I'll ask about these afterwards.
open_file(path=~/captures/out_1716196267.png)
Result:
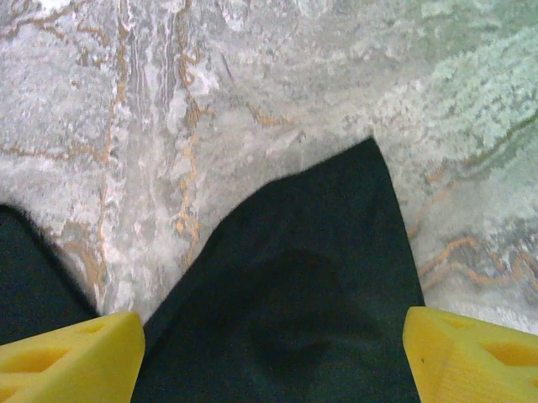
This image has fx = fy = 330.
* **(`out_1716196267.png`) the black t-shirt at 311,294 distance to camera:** 12.7 centimetres
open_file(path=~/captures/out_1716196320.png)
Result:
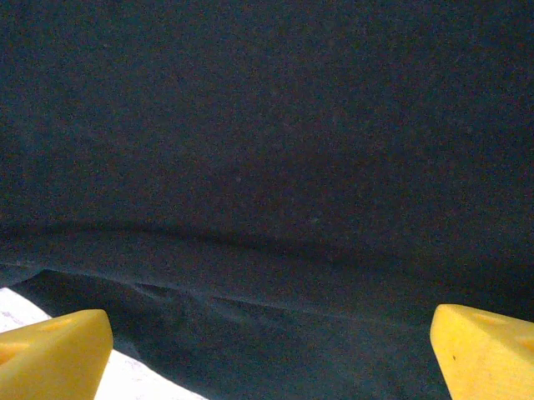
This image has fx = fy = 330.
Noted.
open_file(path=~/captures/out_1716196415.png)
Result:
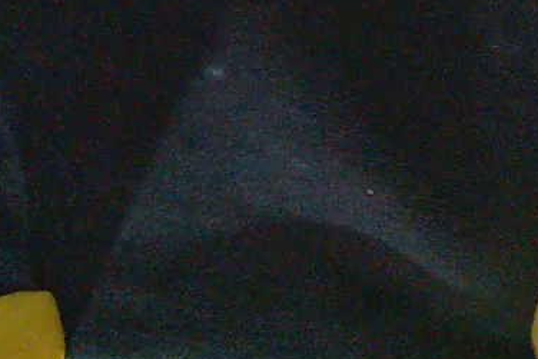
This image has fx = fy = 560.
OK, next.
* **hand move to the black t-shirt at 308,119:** right by 0.1 centimetres, up by 3.7 centimetres, back by 0.1 centimetres
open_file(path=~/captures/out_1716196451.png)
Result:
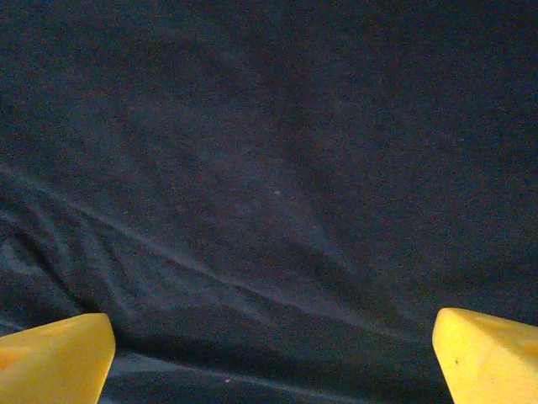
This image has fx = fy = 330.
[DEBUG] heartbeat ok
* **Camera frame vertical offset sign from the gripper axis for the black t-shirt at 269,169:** up
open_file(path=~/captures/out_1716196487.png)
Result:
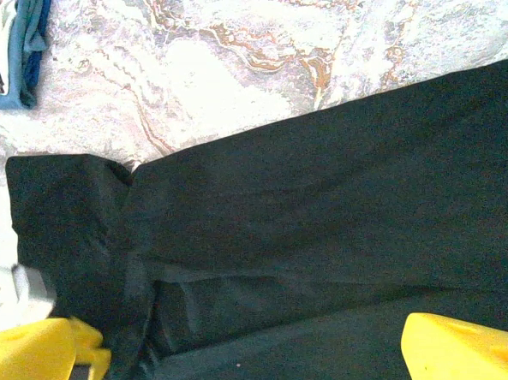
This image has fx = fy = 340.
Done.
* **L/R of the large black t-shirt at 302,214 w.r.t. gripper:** right
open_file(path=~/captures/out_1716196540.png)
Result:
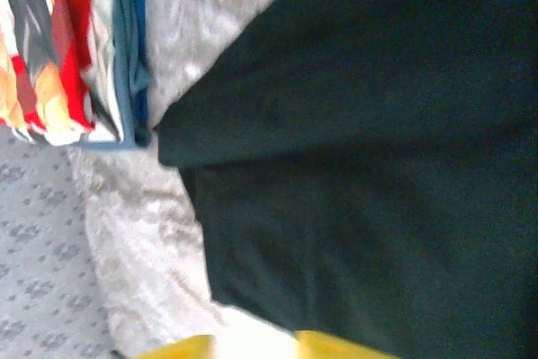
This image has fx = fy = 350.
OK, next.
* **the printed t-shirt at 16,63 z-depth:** 38.8 centimetres
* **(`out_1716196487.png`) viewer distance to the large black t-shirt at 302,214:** 24.2 centimetres
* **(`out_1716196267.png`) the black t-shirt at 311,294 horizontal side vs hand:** right
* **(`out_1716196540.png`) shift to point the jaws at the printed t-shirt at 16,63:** left by 26.1 centimetres, up by 6.1 centimetres
